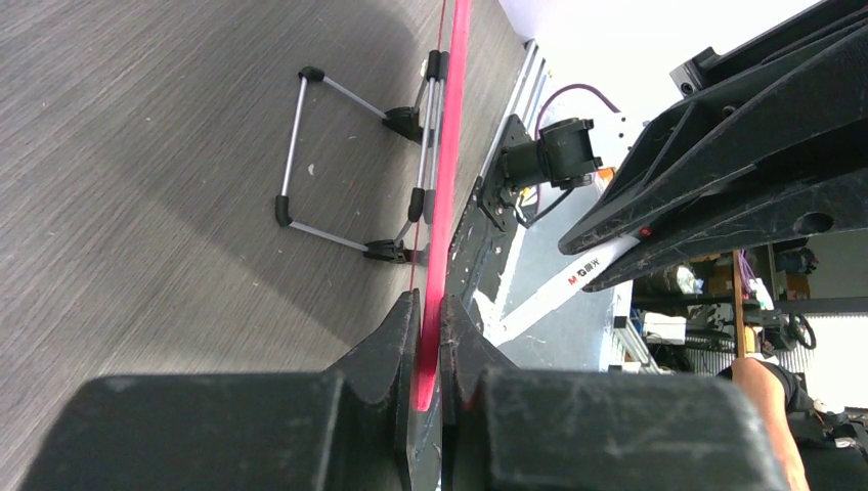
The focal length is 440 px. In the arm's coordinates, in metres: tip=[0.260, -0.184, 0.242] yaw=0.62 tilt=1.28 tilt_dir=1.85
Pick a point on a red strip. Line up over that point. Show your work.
Red strip: at (441, 224)
Where the gripper would land: (178, 331)
Error right in the image ≈ -0.002 m
Error up in the image ≈ 0.025 m
Image right, in the arm's axes = (cos(yaw), sin(yaw)) = (cos(0.62), sin(0.62)) = (0.814, 0.581)
Image up, in the arm's axes = (-sin(yaw), cos(yaw)) = (-0.581, 0.814)
Move = error right × image right + error up × image up = -0.002 × (0.814, 0.581) + 0.025 × (-0.581, 0.814) = (-0.016, 0.019) m
Target = tip + move = (0.260, -0.184) + (-0.016, 0.019) = (0.244, -0.165) m
Length of the move = √((-0.016)² + 0.019²) = 0.025 m
Already lined up (within 0.02 m)? 0.025 ≥ 0.02, so no
